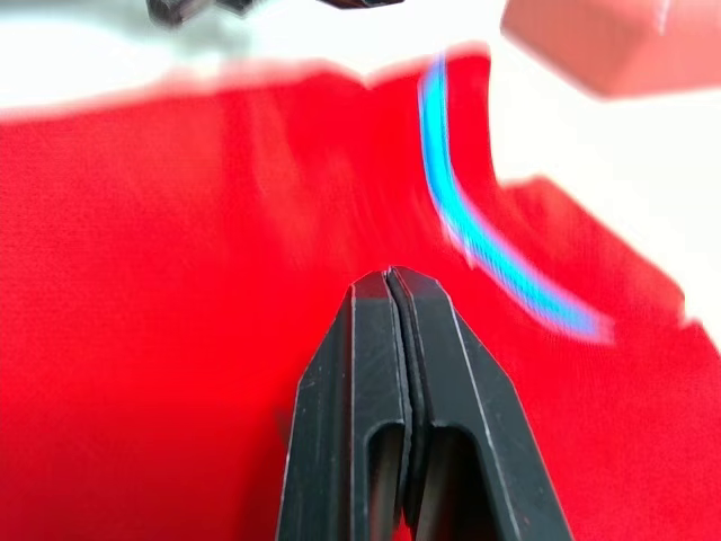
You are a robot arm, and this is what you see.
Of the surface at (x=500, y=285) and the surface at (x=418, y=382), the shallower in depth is the surface at (x=418, y=382).
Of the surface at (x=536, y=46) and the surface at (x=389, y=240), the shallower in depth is the surface at (x=389, y=240).
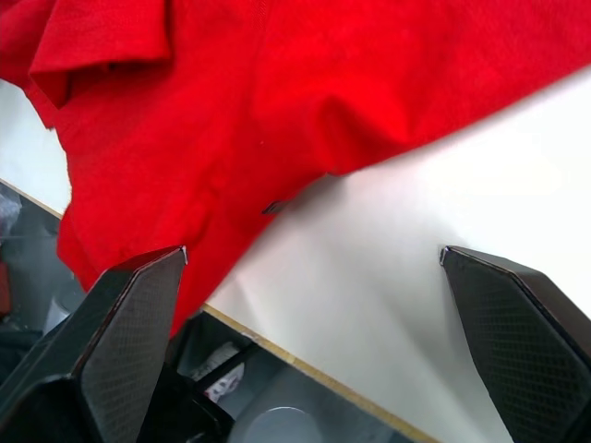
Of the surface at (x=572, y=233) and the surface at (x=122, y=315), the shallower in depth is the surface at (x=122, y=315).
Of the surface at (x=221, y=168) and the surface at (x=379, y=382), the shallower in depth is the surface at (x=379, y=382).
